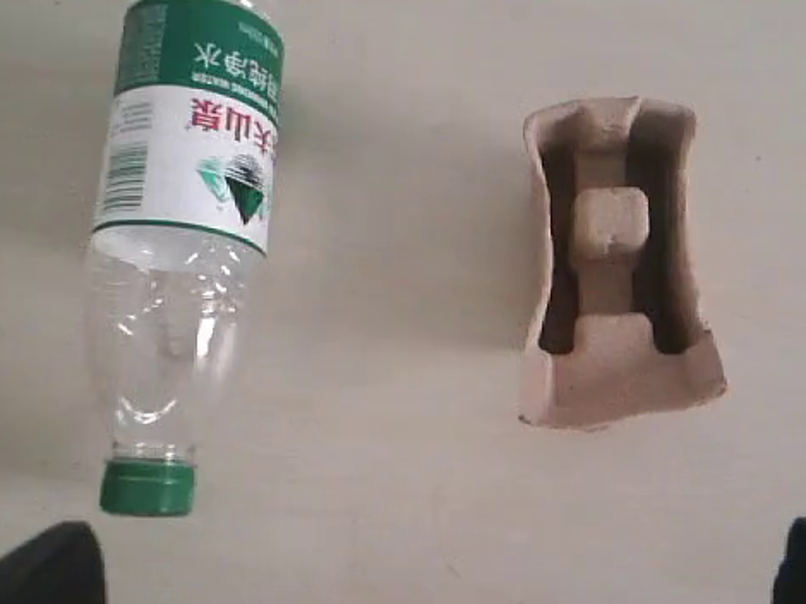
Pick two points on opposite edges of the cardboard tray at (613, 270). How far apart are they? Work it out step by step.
Real size ≈ 11.7 cm
Edges: (623, 98), (623, 417)
Size in pixels = 417 − 98 = 319 px
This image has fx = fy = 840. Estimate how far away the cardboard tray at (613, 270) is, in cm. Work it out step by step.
Depth = focal length × real size / size in pixels = 840 × 11.7 / 319 = 30.8 cm
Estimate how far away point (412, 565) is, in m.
0.328
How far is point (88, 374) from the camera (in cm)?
35.3
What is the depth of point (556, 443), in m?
0.335
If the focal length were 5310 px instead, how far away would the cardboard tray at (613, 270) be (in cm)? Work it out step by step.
Depth = focal length × real size / size in pixels = 5310 × 11.7 / 319 = 194.8 cm
